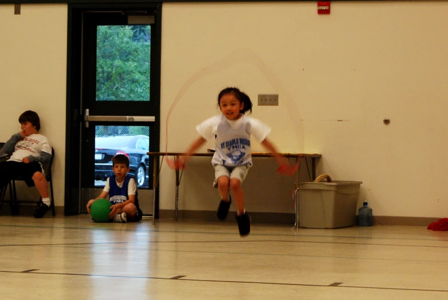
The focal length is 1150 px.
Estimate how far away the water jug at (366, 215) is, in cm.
1225.0
